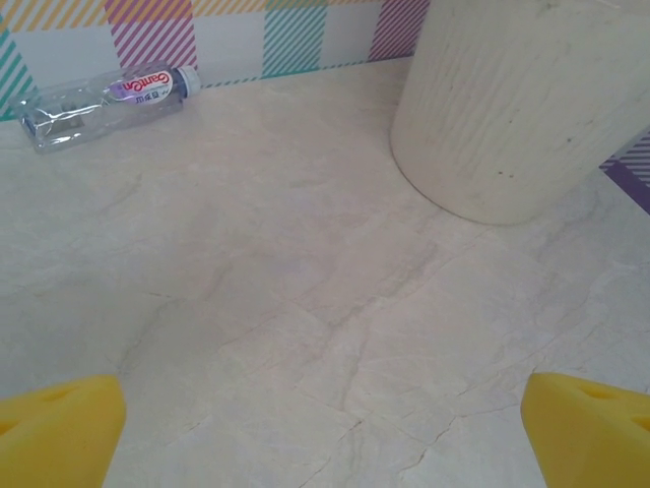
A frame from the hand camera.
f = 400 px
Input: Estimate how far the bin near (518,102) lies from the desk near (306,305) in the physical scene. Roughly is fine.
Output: That's roughly 247mm.
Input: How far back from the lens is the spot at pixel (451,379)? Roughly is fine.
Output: Roughly 344mm.
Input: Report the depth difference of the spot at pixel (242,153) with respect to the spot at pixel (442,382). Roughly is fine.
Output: My estimate is 107mm.
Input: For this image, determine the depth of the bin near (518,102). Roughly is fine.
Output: Around 323mm.
